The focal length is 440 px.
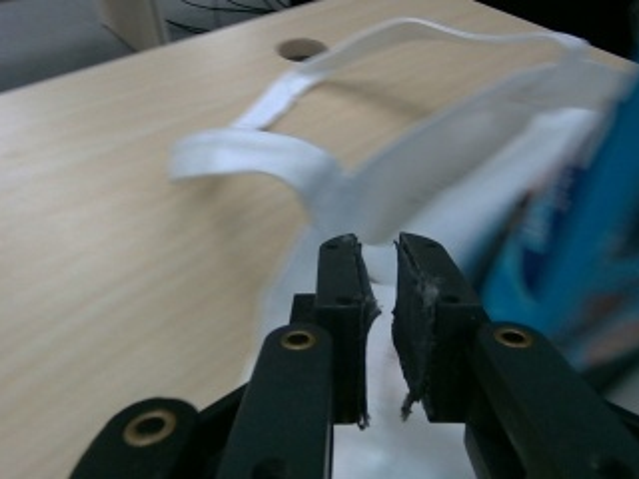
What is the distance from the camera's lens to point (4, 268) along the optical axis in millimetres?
239

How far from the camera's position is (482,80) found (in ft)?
1.317

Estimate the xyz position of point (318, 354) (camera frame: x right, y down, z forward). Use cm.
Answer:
(0.0, 1.8, 6.7)

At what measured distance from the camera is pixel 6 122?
1.069ft

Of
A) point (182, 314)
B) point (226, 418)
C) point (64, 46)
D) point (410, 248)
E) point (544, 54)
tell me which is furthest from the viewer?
point (64, 46)

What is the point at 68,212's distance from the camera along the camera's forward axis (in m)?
0.268

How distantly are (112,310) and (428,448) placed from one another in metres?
0.164

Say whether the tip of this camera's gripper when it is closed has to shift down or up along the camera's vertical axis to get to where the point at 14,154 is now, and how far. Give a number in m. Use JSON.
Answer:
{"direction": "up", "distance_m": 0.065}

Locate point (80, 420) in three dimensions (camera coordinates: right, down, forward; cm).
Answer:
(-10.0, 7.6, 18.7)

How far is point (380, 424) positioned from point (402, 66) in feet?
1.123

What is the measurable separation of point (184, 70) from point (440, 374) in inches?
15.03

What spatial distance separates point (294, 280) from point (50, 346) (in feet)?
0.388

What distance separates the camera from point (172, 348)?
0.691 ft

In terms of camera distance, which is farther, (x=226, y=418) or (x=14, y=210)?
(x=14, y=210)

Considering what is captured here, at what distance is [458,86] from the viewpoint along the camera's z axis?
1.285 feet

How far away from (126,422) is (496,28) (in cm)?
55.1

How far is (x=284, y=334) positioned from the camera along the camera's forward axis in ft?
0.239

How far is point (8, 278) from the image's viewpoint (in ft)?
0.769

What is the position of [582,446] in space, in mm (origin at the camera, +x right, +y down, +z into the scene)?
(30, 24, 48)

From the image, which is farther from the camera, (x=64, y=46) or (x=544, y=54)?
(x=64, y=46)

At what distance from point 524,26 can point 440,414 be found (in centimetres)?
55.1

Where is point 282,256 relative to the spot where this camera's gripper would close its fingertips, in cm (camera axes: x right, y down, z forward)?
(-3.7, 0.2, 13.8)

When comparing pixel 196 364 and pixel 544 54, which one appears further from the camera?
pixel 544 54

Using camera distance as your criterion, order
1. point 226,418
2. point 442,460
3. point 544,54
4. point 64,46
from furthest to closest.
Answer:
point 64,46, point 544,54, point 442,460, point 226,418

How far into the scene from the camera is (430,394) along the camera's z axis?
0.258ft

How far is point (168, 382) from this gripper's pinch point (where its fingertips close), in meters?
0.133

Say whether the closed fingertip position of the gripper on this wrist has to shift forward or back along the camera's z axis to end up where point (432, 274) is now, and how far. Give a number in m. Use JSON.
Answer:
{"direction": "back", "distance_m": 0.027}
